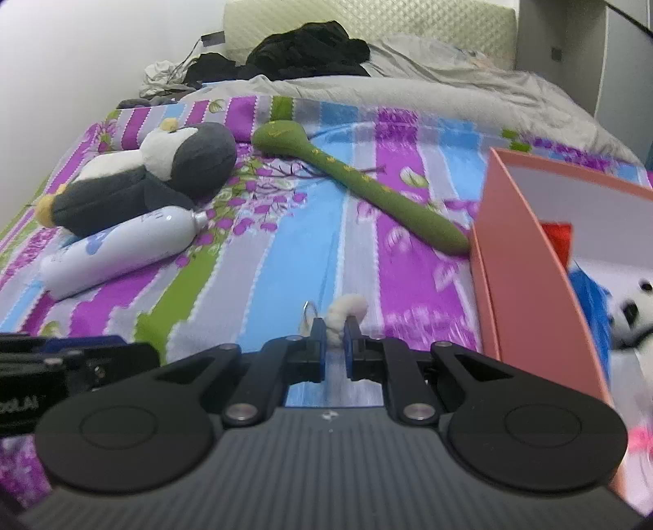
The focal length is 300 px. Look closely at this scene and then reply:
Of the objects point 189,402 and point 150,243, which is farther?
point 150,243

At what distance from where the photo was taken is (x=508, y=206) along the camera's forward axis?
0.196 metres

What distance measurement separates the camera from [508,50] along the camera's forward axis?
4.385 ft

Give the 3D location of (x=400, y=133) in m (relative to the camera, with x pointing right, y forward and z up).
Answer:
(0.124, 0.517, 0.218)

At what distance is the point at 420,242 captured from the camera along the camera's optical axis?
0.326m

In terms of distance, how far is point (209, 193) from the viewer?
1.328 feet

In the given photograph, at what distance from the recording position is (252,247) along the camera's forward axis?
32.4cm

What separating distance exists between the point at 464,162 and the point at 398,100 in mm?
196

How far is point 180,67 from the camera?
1.405 meters

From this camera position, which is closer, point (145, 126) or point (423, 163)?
point (423, 163)

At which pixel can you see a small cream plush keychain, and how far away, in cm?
(346, 310), 14.2 cm

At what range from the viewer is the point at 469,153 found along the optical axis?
19.30 inches

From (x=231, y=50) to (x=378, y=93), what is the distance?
5.160 ft

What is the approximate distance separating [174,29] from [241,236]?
2.143 m

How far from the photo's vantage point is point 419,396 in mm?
62

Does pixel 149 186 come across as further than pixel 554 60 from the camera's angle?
No

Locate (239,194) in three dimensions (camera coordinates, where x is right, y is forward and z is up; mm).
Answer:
(-133, 412, 82)

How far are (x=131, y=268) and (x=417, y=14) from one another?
6.188ft
